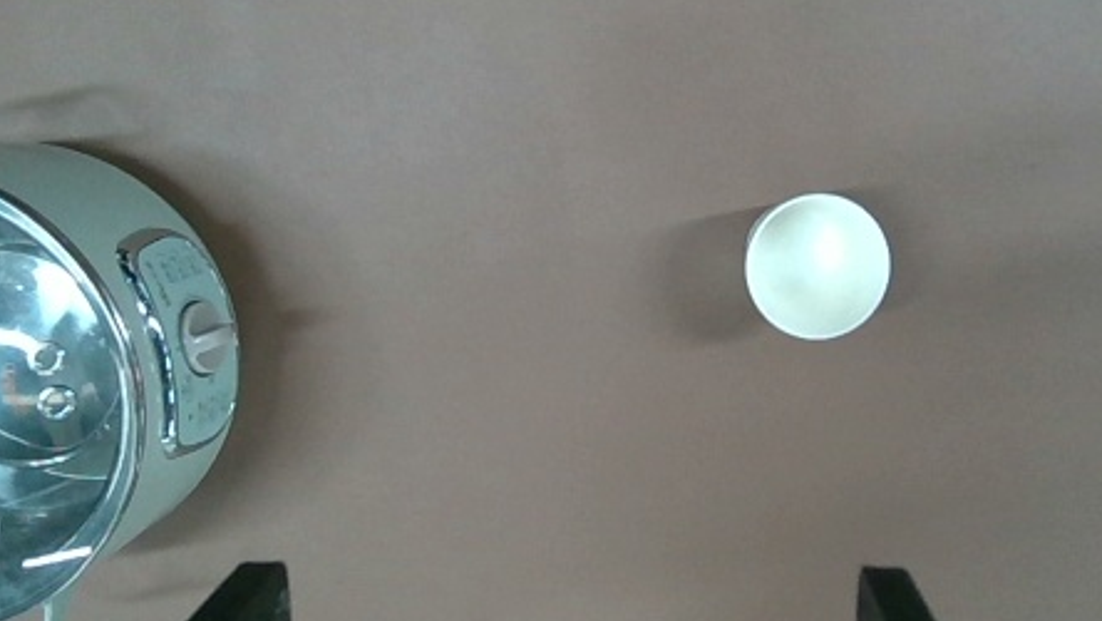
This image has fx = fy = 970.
Prompt: Does the white cup at column 815, row 249 need moving right or left to be centred horizontally in the frame?
Response: Left.

Prompt: Does the white cup at column 815, row 249 have a width above 10 cm? True or false?
Response: False.

